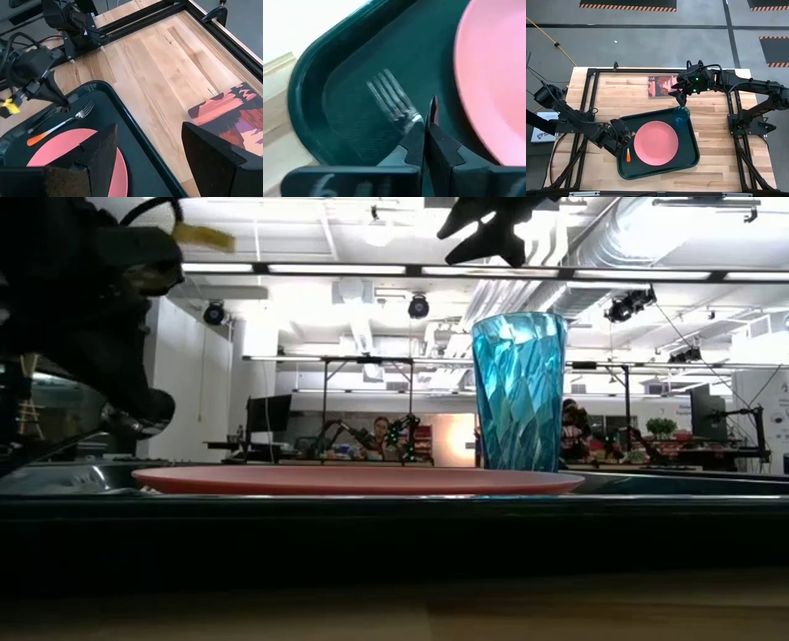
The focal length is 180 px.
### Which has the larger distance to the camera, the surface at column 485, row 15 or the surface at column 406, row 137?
the surface at column 485, row 15

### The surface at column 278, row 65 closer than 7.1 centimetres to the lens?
no

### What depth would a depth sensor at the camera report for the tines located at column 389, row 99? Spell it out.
eighteen centimetres

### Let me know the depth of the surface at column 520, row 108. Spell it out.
eighteen centimetres

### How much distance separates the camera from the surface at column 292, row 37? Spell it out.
eighteen centimetres

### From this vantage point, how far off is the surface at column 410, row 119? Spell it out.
seventeen centimetres

